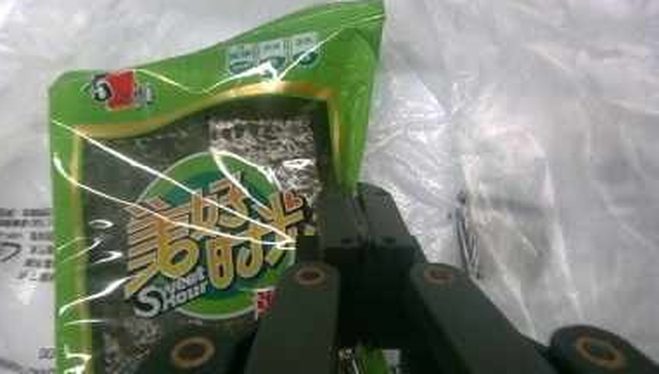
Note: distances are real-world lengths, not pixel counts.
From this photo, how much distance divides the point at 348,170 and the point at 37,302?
12.7 cm

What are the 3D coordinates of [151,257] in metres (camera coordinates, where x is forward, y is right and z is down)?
(0.097, -0.047, 0.018)

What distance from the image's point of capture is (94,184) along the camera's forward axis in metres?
0.10

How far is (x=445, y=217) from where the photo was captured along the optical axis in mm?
120

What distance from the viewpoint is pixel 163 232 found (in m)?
0.10

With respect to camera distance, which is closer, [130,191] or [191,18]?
[130,191]

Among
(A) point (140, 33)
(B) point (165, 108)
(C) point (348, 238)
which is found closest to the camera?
(C) point (348, 238)

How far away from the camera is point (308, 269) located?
0.07 m

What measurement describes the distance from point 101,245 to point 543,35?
13.4cm

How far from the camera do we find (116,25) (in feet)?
0.47

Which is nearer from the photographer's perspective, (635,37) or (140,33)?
(635,37)

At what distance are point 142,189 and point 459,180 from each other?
94mm

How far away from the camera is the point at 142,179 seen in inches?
3.95

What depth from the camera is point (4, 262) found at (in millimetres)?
139

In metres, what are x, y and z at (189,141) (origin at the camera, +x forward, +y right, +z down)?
(0.101, -0.038, -0.012)

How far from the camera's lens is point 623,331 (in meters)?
0.10

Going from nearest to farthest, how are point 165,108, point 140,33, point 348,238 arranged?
point 348,238, point 165,108, point 140,33

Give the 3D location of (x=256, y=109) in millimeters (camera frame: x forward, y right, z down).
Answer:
(101, -20, -21)

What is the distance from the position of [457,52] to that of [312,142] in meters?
0.06

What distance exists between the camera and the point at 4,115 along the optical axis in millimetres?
133

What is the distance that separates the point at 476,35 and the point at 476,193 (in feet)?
0.17

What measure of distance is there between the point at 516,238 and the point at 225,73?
0.316 feet
